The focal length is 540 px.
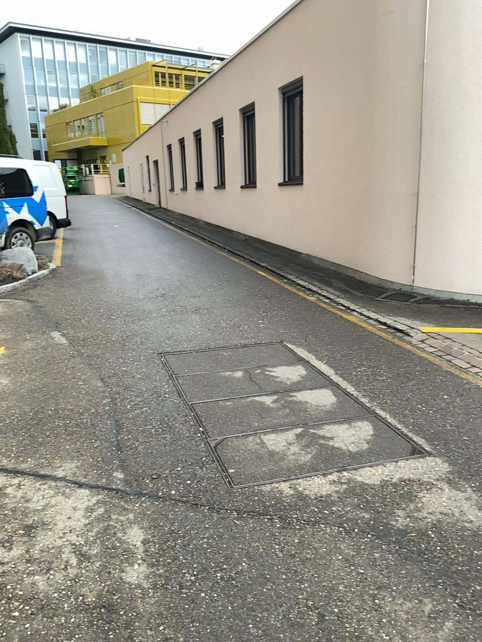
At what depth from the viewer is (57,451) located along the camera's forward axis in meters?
3.06

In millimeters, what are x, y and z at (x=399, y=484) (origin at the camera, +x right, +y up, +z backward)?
(823, -880, -2764)

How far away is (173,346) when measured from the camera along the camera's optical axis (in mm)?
4961

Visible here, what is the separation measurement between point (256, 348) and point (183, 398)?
1239 mm

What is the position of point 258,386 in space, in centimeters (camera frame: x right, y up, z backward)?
(14, -55, -406)

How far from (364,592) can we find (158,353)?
306cm

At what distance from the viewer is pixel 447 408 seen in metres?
3.66

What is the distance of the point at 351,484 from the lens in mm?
2766

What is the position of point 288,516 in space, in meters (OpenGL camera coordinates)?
(0.23, -0.94, -2.49)

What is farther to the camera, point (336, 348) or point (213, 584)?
point (336, 348)

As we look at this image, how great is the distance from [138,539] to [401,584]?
1.10m

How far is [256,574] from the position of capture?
2113 millimetres

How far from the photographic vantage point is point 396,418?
351 centimetres

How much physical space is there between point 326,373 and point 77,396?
6.30 ft

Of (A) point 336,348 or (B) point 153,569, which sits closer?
(B) point 153,569

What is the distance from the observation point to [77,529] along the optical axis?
238 centimetres

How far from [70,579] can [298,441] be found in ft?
5.08

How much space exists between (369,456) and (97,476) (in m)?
1.50

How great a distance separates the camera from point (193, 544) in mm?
2285

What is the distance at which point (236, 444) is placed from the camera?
3.19 metres
